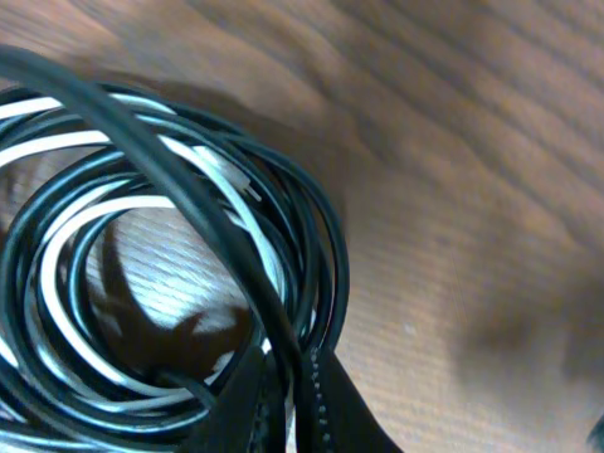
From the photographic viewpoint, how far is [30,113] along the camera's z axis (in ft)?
0.371

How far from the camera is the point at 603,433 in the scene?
145mm

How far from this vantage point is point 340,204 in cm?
14.4

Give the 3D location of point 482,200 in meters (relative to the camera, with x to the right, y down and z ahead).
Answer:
(0.067, -0.010, 0.153)

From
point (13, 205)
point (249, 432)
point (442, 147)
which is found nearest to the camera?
point (249, 432)

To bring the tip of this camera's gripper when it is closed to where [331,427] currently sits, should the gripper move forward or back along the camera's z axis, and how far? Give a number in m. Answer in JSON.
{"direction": "back", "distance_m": 0.033}

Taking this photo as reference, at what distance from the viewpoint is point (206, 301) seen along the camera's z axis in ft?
0.462

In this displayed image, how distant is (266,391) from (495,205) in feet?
0.388

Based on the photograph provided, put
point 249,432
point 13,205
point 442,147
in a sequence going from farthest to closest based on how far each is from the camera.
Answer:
point 442,147, point 13,205, point 249,432

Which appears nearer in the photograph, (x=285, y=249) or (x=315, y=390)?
(x=315, y=390)

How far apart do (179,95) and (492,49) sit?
110mm

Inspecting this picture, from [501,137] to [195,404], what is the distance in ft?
0.463

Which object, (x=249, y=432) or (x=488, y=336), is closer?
(x=249, y=432)

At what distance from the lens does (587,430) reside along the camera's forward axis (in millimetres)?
177

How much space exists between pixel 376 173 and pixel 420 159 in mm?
17

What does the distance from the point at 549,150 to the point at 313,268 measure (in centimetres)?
10.1

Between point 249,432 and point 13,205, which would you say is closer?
point 249,432

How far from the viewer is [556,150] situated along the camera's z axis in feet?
0.508

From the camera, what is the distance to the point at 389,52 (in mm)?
139

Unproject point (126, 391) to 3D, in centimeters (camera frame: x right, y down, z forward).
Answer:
(-5.7, 5.3, 12.9)

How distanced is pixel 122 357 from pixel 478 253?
134 mm

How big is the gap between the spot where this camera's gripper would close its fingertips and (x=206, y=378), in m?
0.059

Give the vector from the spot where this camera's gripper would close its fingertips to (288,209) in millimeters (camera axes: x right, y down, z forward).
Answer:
(-1, -39, 35)

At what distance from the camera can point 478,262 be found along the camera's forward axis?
0.156 meters

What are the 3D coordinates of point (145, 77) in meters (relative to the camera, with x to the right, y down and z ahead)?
(-0.050, -0.047, 0.128)

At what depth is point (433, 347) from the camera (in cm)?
15.9

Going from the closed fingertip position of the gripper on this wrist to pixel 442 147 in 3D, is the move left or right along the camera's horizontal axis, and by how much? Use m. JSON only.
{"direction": "right", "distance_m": 0.053}
